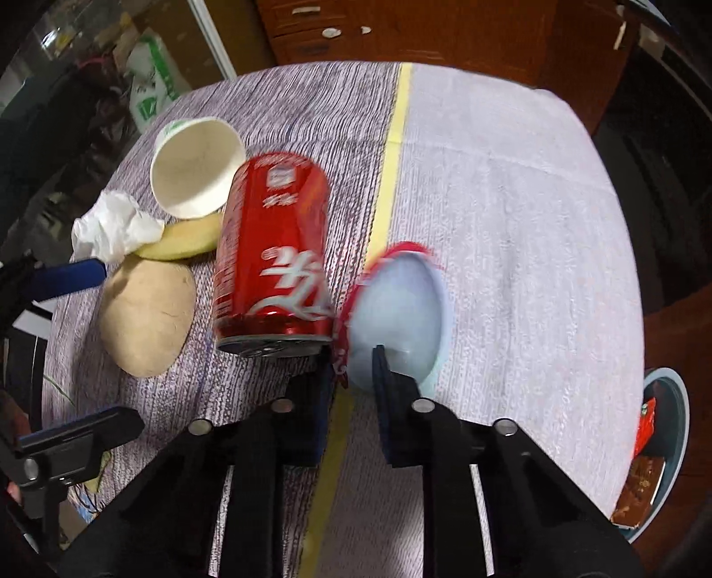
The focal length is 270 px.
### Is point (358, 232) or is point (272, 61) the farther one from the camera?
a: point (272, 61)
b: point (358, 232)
a

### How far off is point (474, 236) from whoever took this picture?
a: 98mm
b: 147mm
b

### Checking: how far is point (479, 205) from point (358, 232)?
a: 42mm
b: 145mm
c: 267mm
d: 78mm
d

